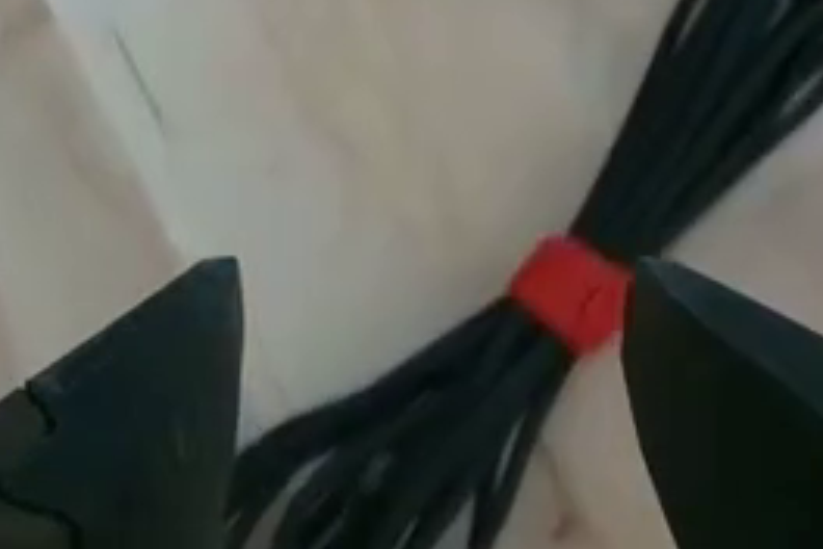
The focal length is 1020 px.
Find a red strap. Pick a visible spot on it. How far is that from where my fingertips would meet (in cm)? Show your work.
Where the fingertips would meet: at (456, 314), depth ≈ 10.9 cm
Red strap: at (572, 285), depth ≈ 18.7 cm
Ahead = object depth − fingertip depth = 18.7 − 10.9 = 7.8 cm
Right of the fingertips ≈ 2.9 cm
Down from the fingertips ≈ 0.8 cm
Distance = √(ahead² + right² + down²) = √(7.8² + 2.9² + 0.8²) = 8.4 cm
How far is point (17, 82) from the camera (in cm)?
25.7
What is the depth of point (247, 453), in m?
0.203
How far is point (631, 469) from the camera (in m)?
0.195
